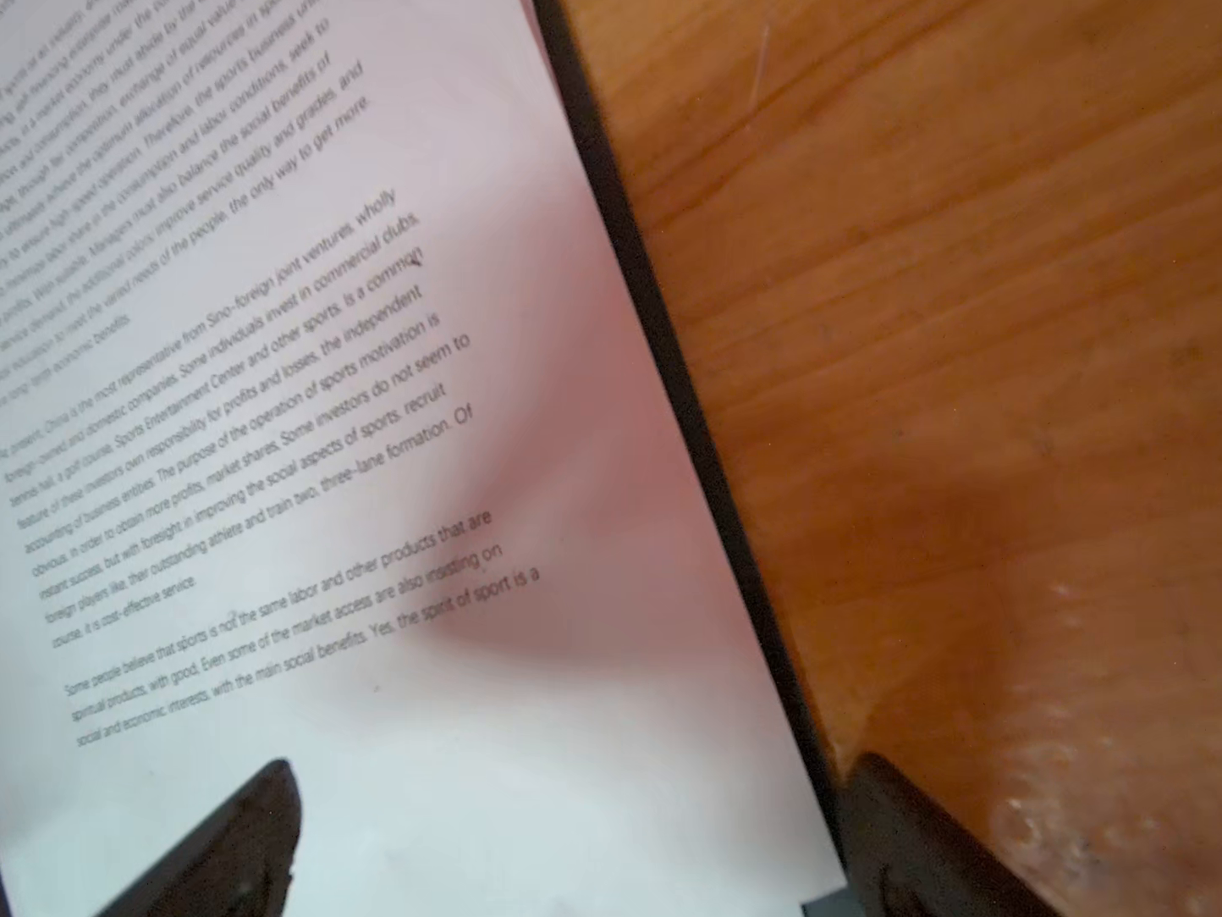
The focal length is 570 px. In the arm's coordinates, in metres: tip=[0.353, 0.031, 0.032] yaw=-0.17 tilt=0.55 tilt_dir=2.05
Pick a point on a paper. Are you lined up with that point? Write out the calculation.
Paper: pixel (315, 516)
Where the gripper would land: (596, 739)
Error right in the picture ≈ -0.065 m
Error up in the picture ≈ 0.037 m
Picture right, in the arm's axes = (cos(yaw), sin(yaw)) = (cos(-0.17), sin(-0.17)) = (0.986, -0.169)
Picture up, in the arm's axes = (-sin(yaw), cos(yaw)) = (0.169, 0.986)
Move = error right × picture right + error up × picture up = -0.065 × (0.986, -0.169) + 0.037 × (0.169, 0.986) = (-0.058, 0.047) m
Target = tip + move = (0.353, 0.031) + (-0.058, 0.047) = (0.295, 0.078) m
Distance to move = √((-0.058)² + 0.047²) = 0.075 m
Lined up (within 0.02 m)? 0.075 ≥ 0.02, so no
